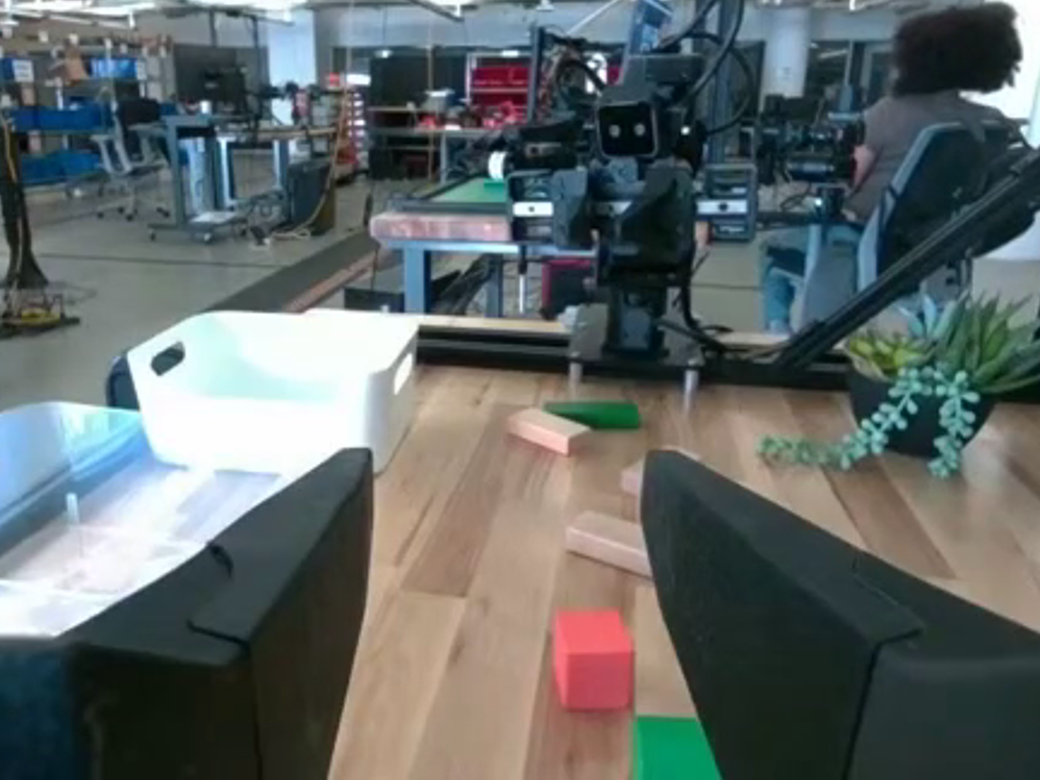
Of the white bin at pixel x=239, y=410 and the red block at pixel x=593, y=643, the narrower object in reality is the red block.
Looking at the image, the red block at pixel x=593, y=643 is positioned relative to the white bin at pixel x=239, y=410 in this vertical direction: down.
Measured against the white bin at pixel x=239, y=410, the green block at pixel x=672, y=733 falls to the right in the image.
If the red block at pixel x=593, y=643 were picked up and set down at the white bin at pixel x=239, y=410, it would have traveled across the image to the left.
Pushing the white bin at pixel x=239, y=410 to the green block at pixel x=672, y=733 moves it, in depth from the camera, closer
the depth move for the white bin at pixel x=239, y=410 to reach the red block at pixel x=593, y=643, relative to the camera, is closer
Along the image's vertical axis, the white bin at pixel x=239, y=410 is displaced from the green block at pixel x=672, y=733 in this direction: up.
